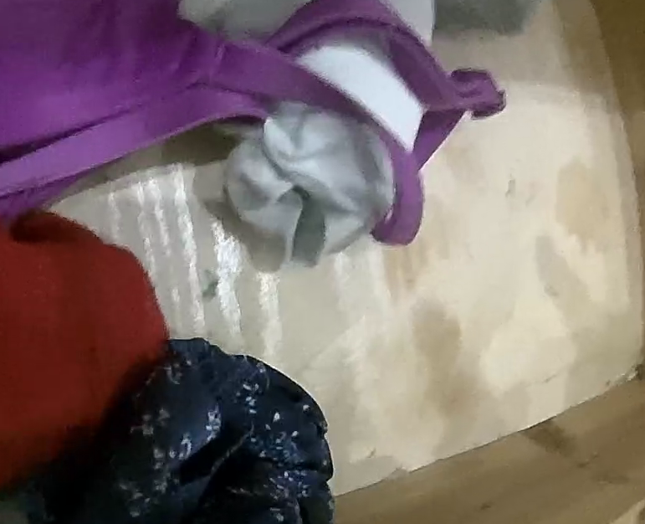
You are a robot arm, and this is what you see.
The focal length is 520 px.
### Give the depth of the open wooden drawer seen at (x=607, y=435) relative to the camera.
17.6 centimeters

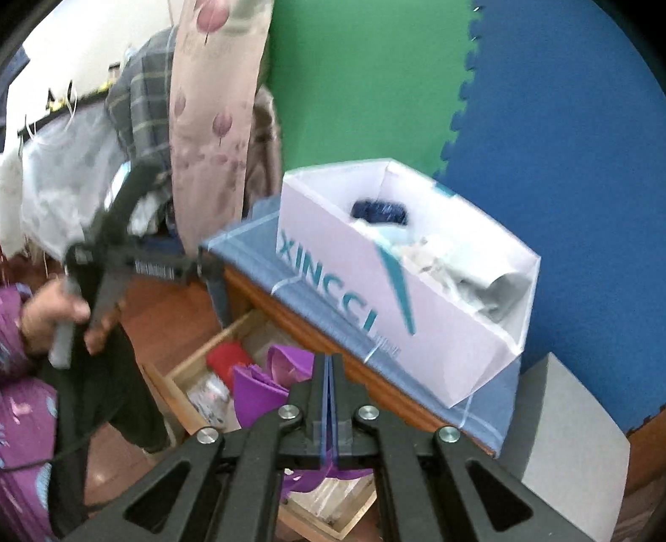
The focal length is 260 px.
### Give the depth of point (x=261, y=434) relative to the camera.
6.2 centimeters

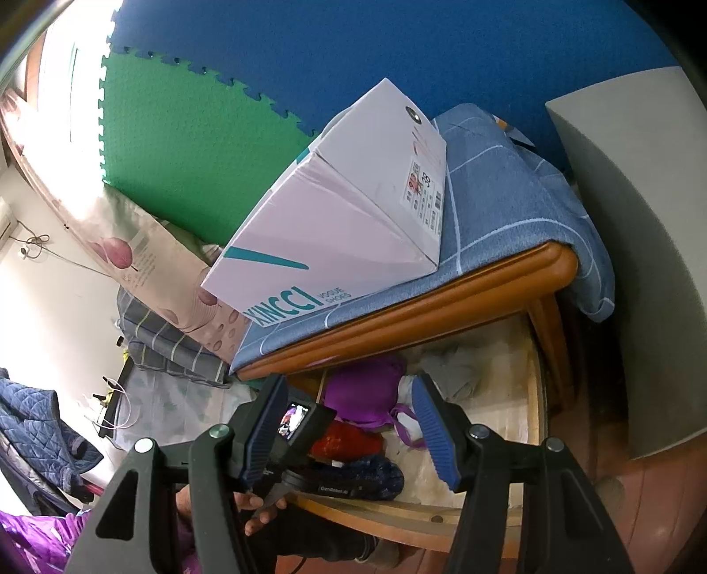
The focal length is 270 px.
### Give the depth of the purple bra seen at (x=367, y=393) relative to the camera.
41.3 centimeters

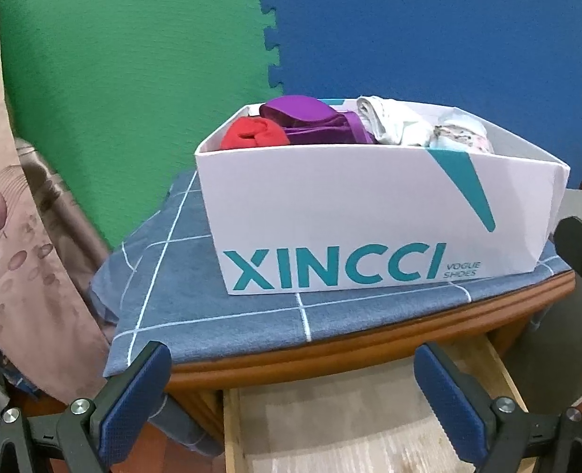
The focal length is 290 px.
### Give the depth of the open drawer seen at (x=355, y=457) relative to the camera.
27.1 centimeters

